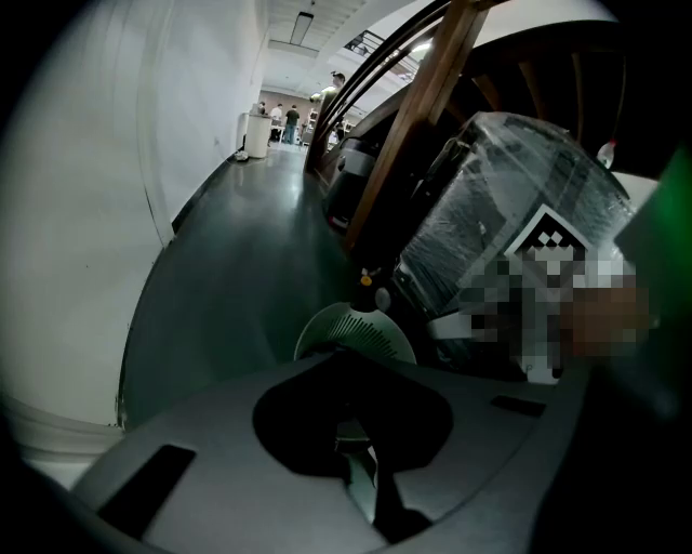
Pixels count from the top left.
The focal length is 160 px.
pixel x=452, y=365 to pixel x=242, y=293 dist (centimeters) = 94.7
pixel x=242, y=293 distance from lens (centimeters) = 67.4
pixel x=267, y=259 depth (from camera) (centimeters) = 86.2
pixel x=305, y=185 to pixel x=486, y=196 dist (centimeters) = 191.4
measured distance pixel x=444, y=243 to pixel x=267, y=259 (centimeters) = 85.6
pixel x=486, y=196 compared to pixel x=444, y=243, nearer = pixel x=486, y=196
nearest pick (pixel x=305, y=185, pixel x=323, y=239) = pixel x=323, y=239
